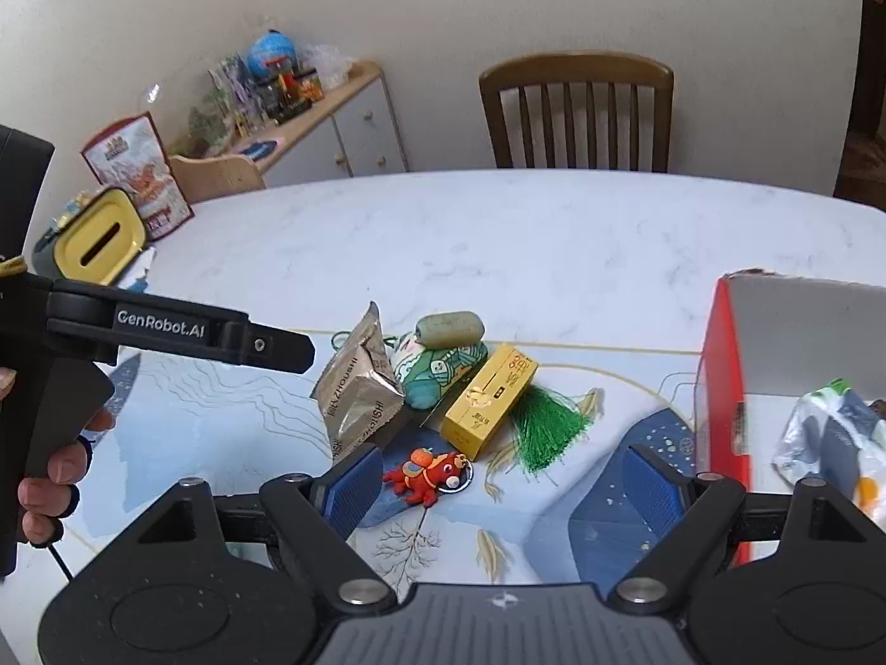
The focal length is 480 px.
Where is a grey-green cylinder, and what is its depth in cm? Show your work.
Pixel: (448, 328)
Edge pixels: (415, 332), (484, 328)
Size in the image = sqrt((484 - 415)^2 + (332 - 328)^2) = 69 px
Actual size: about 5.2 cm
Depth = focal length * actual size / size in the image = 480 * 5.2 / 69 = 36.2 cm
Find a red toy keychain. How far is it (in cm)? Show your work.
Pixel: (432, 474)
Edge pixels: (410, 452), (444, 493)
Size in the image = sqrt((444 - 410)^2 + (493 - 452)^2) = 53 px
Actual size: about 3.6 cm
Depth = focal length * actual size / size in the image = 480 * 3.6 / 53 = 32.6 cm
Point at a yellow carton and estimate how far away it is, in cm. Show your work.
Pixel: (489, 401)
Edge pixels: (454, 446), (520, 352)
Size in the image = sqrt((520 - 454)^2 + (446 - 352)^2) = 115 px
Actual size: about 7.8 cm
Depth = focal length * actual size / size in the image = 480 * 7.8 / 115 = 32.6 cm
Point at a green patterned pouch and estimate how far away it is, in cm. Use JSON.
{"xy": [438, 375], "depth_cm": 33.0}
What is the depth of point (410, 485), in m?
0.297
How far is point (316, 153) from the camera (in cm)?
87.7
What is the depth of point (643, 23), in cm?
91.1
